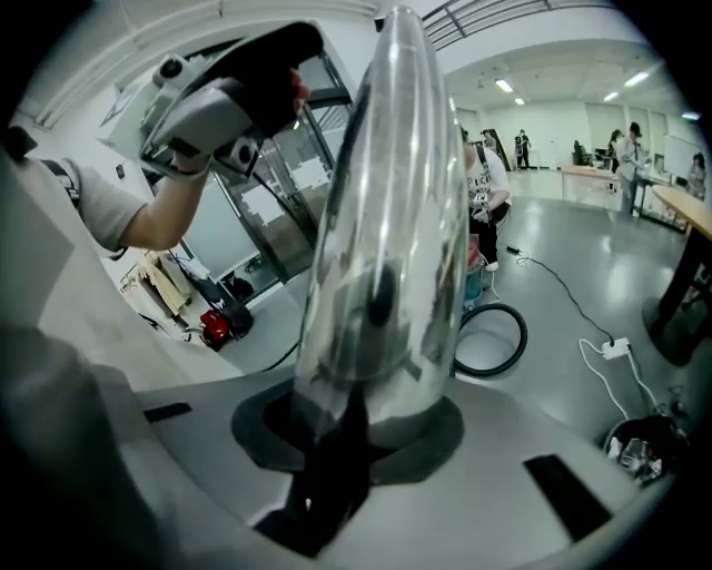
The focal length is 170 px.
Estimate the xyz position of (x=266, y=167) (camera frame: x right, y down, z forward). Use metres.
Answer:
(-1.226, -1.608, 2.036)

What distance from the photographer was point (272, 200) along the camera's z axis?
2232 millimetres

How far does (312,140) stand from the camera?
2.214 meters

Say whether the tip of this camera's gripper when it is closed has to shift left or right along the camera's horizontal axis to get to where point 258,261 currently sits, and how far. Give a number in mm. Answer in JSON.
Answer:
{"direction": "left", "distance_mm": 1444}

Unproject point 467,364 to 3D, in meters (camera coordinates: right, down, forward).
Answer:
(0.627, 0.464, 0.740)

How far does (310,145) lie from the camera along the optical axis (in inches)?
87.81

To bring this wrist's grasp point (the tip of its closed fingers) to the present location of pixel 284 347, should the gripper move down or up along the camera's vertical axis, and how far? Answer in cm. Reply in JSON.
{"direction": "down", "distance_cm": 59.0}

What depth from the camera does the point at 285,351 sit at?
4.562ft

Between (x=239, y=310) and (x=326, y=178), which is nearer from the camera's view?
(x=239, y=310)

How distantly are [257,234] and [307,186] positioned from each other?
1067 mm

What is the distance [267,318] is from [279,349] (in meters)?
0.681

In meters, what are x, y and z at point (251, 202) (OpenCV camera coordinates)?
(-1.419, -1.094, 2.095)

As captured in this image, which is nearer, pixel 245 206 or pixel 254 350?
pixel 254 350

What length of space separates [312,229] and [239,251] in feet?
3.851

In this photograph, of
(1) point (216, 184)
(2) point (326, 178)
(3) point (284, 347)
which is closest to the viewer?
(3) point (284, 347)

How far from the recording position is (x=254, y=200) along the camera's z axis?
210.5 centimetres

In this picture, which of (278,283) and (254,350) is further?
(278,283)

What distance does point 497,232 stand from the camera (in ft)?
4.968

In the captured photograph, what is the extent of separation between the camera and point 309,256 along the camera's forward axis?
278.3cm

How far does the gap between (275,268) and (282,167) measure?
5.092ft

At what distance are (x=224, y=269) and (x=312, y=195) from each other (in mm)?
1786

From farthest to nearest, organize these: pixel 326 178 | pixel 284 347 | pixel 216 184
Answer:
pixel 326 178
pixel 216 184
pixel 284 347

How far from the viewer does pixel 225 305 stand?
1815mm

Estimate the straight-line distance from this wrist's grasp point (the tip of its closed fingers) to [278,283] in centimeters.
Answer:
276.2

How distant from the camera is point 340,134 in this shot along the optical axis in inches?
95.14

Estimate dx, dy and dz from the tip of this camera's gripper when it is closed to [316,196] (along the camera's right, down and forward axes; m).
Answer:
(-0.548, -1.370, 2.422)

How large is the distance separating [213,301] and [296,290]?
1.085 metres
